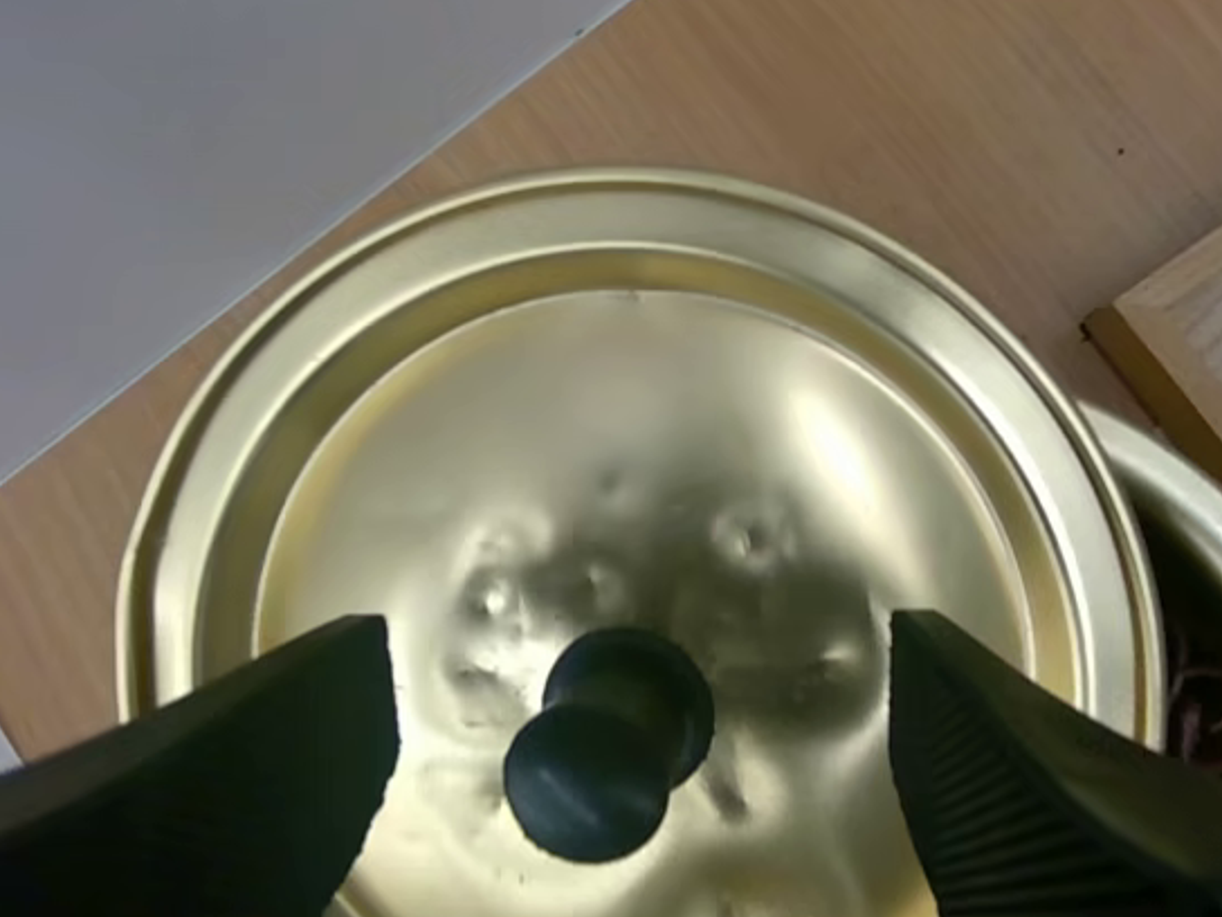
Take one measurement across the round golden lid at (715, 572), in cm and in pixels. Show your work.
Real size ≈ 16.1 cm
Opposite edges: (124, 572), (1144, 572)
Size in the image = 1144 - 124 = 1020 px
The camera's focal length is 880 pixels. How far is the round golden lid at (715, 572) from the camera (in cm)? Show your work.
Distance = focal length · real size / size in the image = 880 · 16.1 / 1020 = 13.9 cm
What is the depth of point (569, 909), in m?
0.144
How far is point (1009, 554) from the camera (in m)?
0.139
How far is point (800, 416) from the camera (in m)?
0.141
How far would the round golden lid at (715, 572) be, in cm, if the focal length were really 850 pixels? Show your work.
Distance = focal length · real size / size in the image = 850 · 16.1 / 1020 = 13.4 cm
